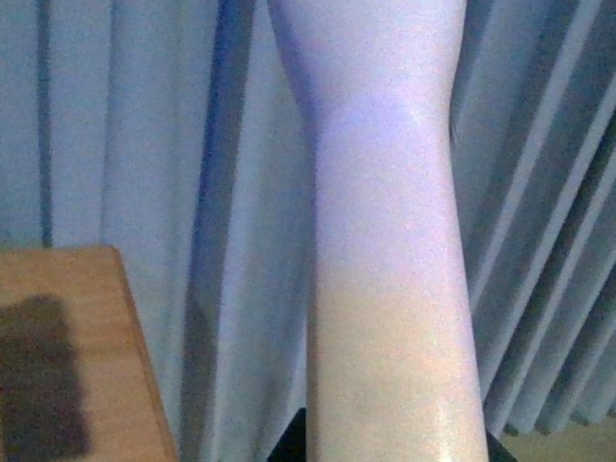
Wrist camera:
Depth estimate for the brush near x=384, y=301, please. Around 3.2 inches.
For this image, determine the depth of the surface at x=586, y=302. Around 44.2 inches.
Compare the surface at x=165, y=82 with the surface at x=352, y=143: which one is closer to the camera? The surface at x=352, y=143.
